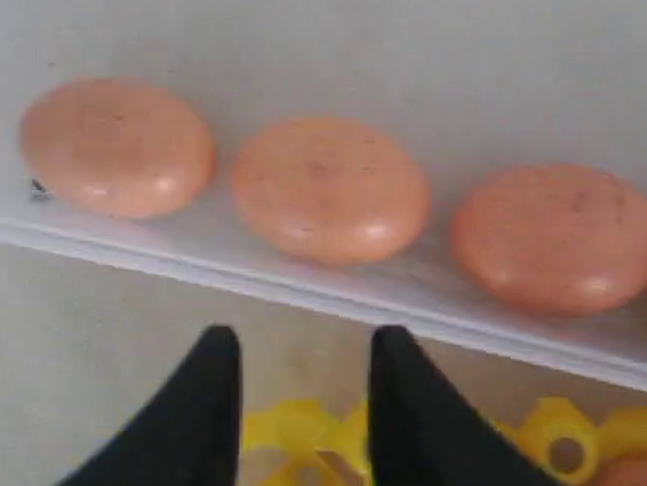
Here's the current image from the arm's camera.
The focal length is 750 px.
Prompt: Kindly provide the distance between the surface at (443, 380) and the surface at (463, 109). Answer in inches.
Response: Estimated: 6.4 in.

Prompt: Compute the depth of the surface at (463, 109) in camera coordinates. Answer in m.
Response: The depth is 0.245 m.

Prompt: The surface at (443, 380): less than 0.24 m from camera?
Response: Yes

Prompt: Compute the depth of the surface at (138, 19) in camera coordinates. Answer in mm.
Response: 247 mm from the camera.

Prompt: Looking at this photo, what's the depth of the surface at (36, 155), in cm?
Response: Estimated at 20.9 cm.

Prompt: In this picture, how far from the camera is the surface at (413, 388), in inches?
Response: Somewhere near 3.8 in.

